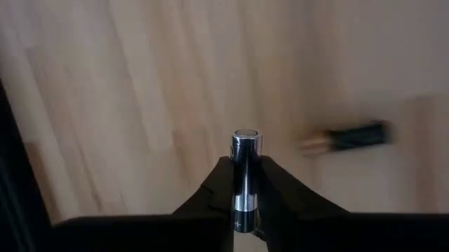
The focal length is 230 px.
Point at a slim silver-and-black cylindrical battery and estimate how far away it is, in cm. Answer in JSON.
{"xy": [247, 137], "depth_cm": 9.3}
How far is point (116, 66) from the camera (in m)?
0.164
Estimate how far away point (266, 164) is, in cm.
9.4
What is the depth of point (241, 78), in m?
0.141
